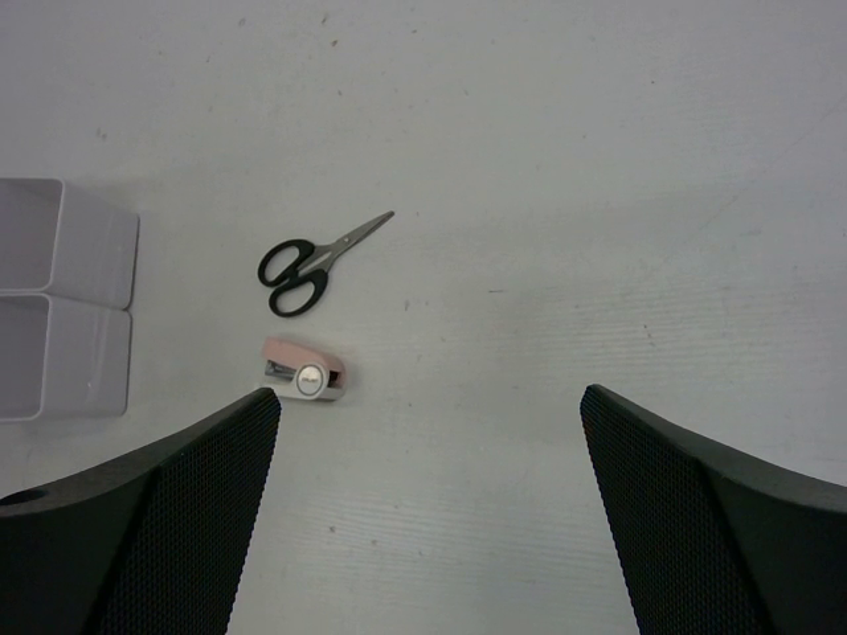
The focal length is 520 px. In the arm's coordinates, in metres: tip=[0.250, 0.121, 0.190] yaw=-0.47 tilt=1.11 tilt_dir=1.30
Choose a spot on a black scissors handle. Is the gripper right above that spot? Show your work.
Black scissors handle: at (315, 277)
Where the gripper would land: (545, 407)
Offset right in the picture: about -0.162 m
Offset up in the picture: about 0.097 m
Picture right, in the arm's axes = (cos(yaw), sin(yaw)) = (cos(-0.47), sin(-0.47)) = (0.892, -0.453)
Picture up, in the arm's axes = (-sin(yaw), cos(yaw)) = (0.453, 0.892)
Move = offset right * picture right + offset up * picture up = -0.162 * (0.892, -0.453) + 0.097 * (0.453, 0.892) = (-0.101, 0.160) m
New position = tip + move = (0.250, 0.121) + (-0.101, 0.160) = (0.149, 0.281) m
Distance to move = sqrt((-0.101)^2 + 0.160^2) = 0.189 m
Lined up (within 0.02 m)? 0.189 >= 0.02, so no
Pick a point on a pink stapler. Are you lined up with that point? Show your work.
Pink stapler: at (301, 371)
Where the gripper would land: (545, 407)
Offset right in the picture: about -0.156 m
Offset up in the picture: about 0.026 m
Picture right, in the arm's axes = (cos(yaw), sin(yaw)) = (cos(-0.47), sin(-0.47)) = (0.892, -0.453)
Picture up, in the arm's axes = (-sin(yaw), cos(yaw)) = (0.453, 0.892)
Move = offset right * picture right + offset up * picture up = -0.156 * (0.892, -0.453) + 0.026 * (0.453, 0.892) = (-0.127, 0.094) m
New position = tip + move = (0.250, 0.121) + (-0.127, 0.094) = (0.123, 0.215) m
Distance to move = sqrt((-0.127)^2 + 0.094^2) = 0.158 m
Lined up (within 0.02 m)? 0.158 >= 0.02, so no
